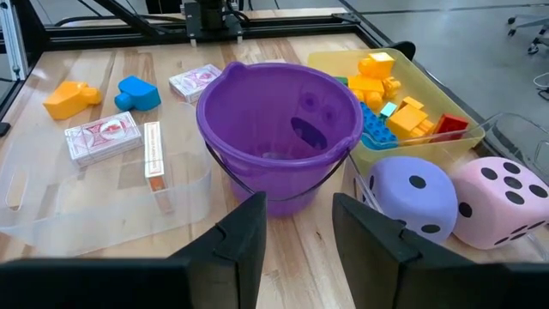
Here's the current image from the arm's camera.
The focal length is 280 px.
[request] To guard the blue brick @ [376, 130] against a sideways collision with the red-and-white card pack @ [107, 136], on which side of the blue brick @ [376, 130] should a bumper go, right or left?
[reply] left
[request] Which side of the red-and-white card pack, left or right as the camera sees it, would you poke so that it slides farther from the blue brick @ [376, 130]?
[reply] right
